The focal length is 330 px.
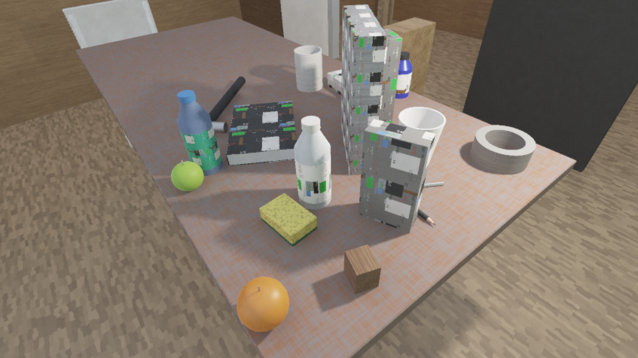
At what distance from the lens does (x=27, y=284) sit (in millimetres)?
1430

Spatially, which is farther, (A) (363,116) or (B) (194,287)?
(B) (194,287)

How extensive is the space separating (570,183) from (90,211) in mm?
2596

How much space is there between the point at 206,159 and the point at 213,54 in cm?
75.5

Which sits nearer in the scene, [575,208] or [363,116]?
[363,116]

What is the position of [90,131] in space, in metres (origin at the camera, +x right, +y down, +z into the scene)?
(-1.672, -0.350, 2.415)

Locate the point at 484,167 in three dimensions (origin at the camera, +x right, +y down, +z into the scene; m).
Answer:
(0.339, -0.024, 0.678)

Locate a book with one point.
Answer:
[261, 134]

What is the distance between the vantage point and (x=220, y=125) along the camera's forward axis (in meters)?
0.807

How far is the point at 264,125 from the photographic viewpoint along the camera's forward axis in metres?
0.786

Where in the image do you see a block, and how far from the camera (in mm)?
[361, 268], 452 mm

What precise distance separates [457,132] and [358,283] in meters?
0.500

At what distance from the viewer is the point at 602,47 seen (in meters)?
1.575

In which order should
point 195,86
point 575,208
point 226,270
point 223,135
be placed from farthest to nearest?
point 575,208, point 195,86, point 223,135, point 226,270

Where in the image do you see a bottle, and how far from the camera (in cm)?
(404, 76), 89.1 cm

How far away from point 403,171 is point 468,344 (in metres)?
1.002

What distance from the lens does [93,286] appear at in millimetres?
1410

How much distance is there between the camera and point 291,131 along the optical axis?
0.761m

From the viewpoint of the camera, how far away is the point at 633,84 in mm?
1541

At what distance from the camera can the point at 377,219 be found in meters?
0.579
